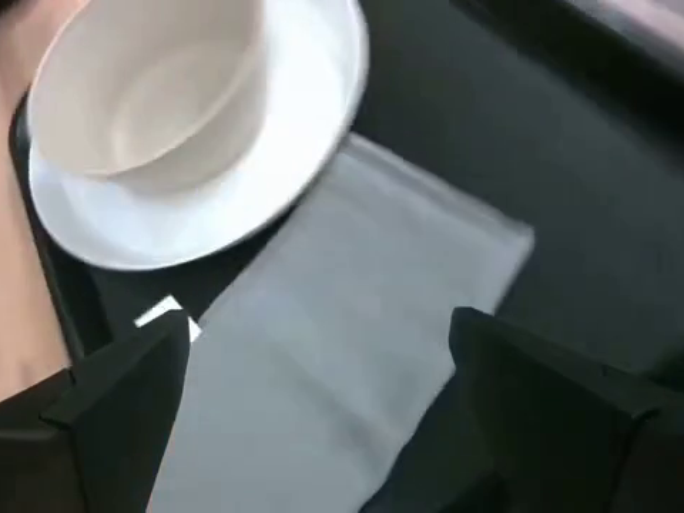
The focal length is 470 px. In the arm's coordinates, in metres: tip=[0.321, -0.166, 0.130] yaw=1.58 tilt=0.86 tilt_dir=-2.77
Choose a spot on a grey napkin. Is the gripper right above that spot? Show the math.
Grey napkin: pixel (322, 365)
Where the gripper would land: (416, 403)
Gap right in the image ~ -0.047 m
Gap up in the image ~ 0.021 m
Image right, in the arm's axes = (cos(yaw), sin(yaw)) = (cos(1.58), sin(1.58)) = (-0.009, 1.000)
Image up, in the arm's axes = (-sin(yaw), cos(yaw)) = (-1.000, -0.009)
Move = gap right * image right + gap up * image up = -0.047 * (-0.009, 1.000) + 0.021 * (-1.000, -0.009) = (-0.021, -0.047) m
New position = tip + move = (0.321, -0.166) + (-0.021, -0.047) = (0.300, -0.213) m
Distance to move = sqrt((-0.021)**2 + (-0.047)**2) = 0.051 m
Lined up (within 0.02 m)? 0.051 >= 0.02, so no
